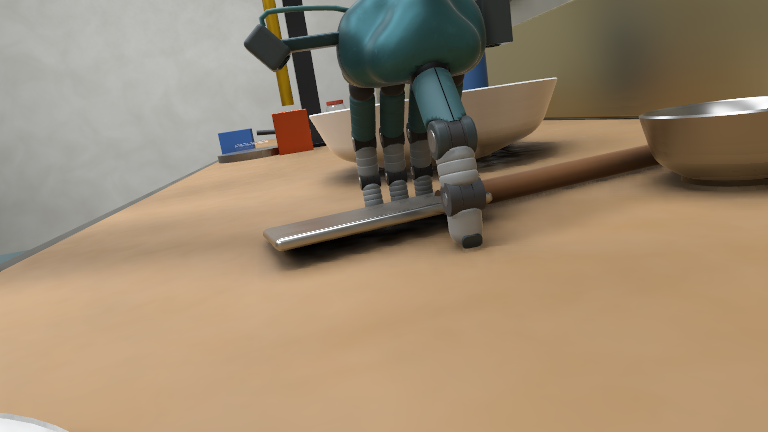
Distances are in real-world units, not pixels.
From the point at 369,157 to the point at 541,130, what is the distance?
645 mm

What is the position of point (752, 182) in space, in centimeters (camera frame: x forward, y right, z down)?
(31.9, 24.2, -2.2)

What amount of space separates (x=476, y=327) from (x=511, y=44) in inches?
50.44

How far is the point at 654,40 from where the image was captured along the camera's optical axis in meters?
0.813

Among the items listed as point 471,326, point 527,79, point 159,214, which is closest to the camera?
point 471,326

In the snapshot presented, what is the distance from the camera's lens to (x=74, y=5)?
4.725m

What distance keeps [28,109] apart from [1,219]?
1.163 meters

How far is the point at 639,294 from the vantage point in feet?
0.623

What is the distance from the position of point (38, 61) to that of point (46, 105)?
1.380 feet

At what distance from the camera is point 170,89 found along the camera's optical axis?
5015 mm

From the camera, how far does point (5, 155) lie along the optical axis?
15.941 feet

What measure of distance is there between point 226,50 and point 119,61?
41.30 inches

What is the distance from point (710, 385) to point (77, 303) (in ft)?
1.028

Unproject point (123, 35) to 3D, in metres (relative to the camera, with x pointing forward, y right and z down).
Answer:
(4.848, -2.597, -1.800)

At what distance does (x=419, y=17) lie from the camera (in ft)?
0.921

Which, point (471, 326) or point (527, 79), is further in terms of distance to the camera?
point (527, 79)

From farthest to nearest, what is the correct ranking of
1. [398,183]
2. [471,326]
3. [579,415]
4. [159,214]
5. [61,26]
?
1. [61,26]
2. [159,214]
3. [398,183]
4. [471,326]
5. [579,415]

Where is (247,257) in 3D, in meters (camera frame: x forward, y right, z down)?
(0.335, -0.094, 0.029)

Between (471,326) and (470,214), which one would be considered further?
(470,214)

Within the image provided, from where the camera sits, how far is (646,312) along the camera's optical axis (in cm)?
17.5

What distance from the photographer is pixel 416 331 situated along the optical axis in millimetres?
187

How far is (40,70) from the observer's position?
15.670 ft

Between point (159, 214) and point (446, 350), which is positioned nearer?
point (446, 350)
